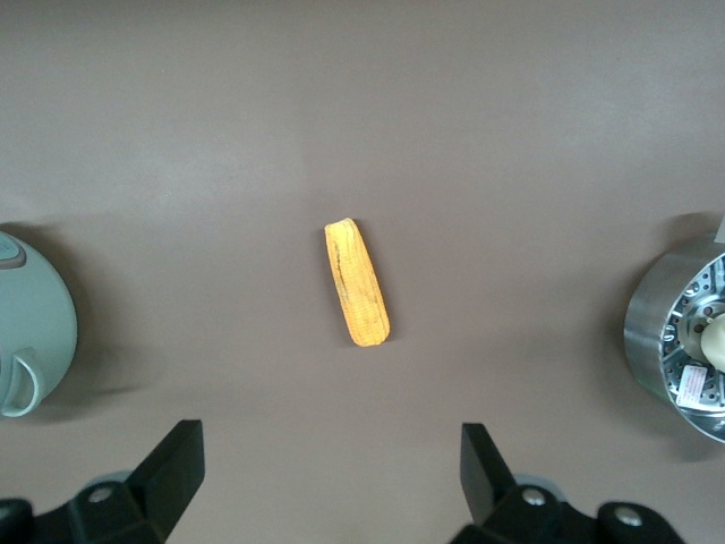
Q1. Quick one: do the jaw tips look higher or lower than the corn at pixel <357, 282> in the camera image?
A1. lower

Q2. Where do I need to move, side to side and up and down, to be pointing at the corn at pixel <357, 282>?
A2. right: 0.5 cm / up: 0.9 cm

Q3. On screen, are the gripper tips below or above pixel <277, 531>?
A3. above

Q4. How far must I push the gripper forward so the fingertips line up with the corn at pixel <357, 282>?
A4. approx. 35.0 cm

